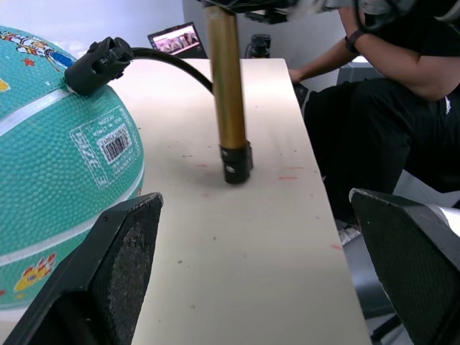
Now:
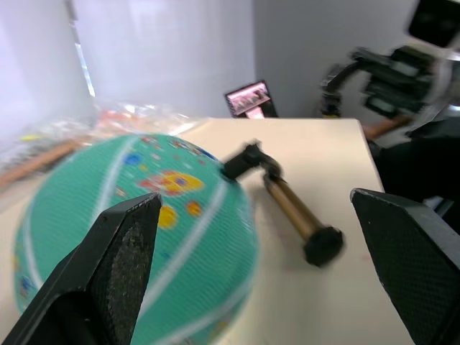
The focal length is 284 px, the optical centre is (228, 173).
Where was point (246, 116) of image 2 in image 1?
hidden
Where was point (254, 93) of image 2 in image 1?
[182, 36]
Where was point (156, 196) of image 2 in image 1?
on the gripper
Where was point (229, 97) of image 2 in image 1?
[153, 39]
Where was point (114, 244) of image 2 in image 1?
on the gripper
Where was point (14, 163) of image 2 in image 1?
out of view
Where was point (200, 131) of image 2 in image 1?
hidden
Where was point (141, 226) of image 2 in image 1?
on the gripper
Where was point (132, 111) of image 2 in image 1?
hidden
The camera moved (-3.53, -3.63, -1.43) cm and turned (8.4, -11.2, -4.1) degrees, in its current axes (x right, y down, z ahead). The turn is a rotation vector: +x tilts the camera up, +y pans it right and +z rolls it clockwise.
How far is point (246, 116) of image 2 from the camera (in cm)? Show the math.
In image 1: hidden, so can't triangulate
Depth: about 112.1 cm
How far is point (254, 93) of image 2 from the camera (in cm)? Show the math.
In image 1: (182, 36)
Lens distortion: small
With the camera's turn undone = (182, 36) rotated by (-8.4, 11.2, 4.1) degrees = (247, 84)
Disparity in y = 84 - 93 = -9 px, too small to triangulate
Depth: about 120.8 cm
